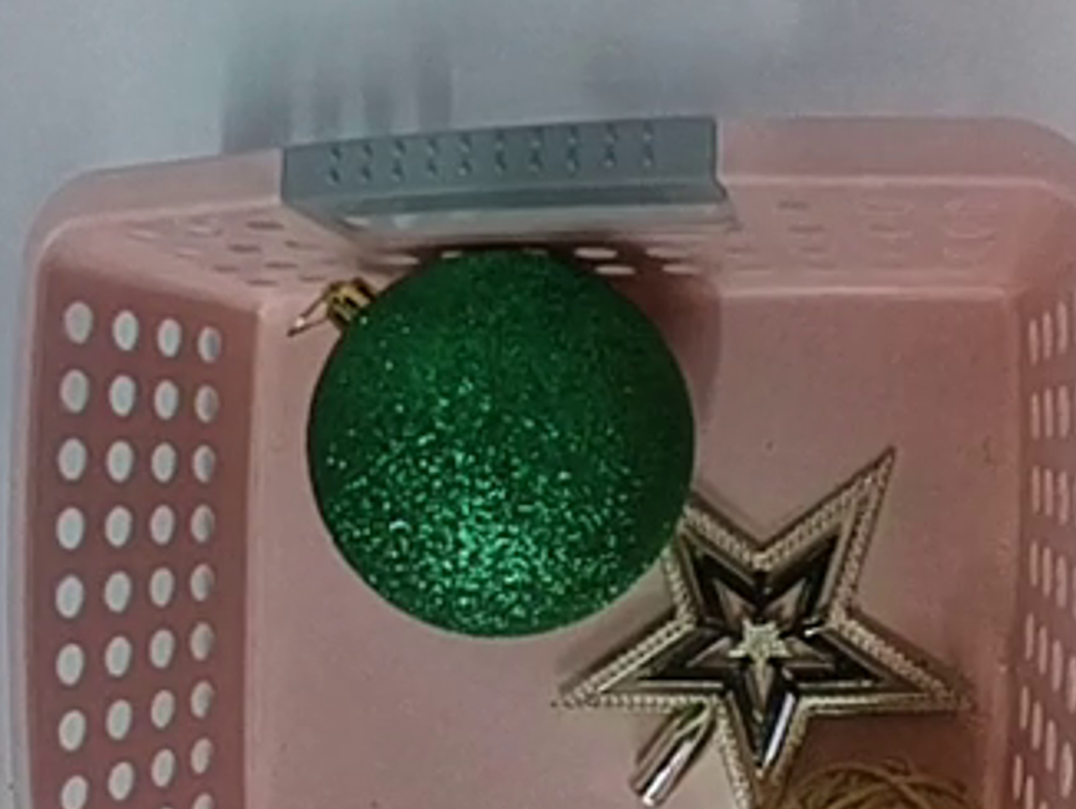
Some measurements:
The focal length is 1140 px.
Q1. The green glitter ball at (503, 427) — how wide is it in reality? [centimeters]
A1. roughly 7.4 centimeters

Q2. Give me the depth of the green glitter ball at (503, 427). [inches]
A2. Its depth is about 8.1 inches.

